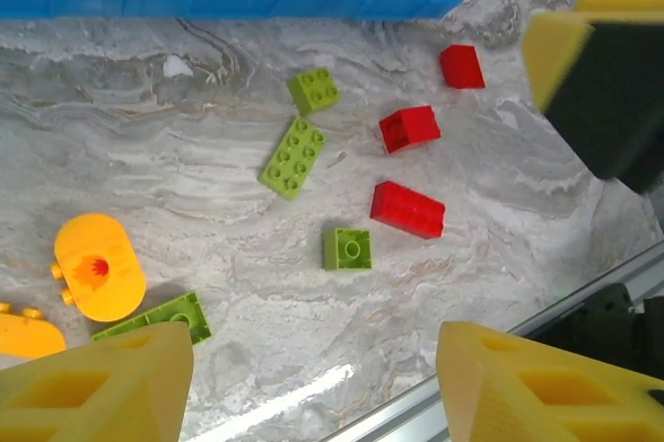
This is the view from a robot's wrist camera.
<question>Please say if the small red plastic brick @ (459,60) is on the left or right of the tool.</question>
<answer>Right</answer>
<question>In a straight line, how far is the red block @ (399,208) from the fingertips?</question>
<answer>288mm</answer>
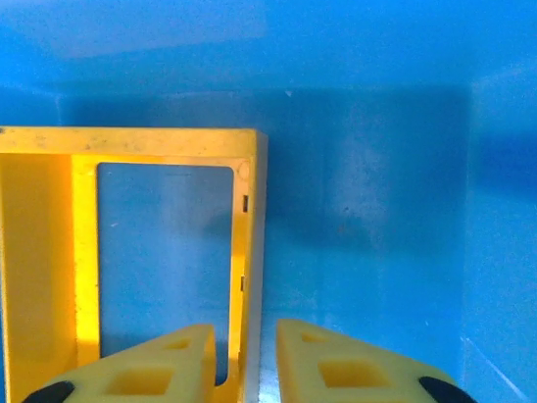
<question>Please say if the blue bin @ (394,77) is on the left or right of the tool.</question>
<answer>Right</answer>
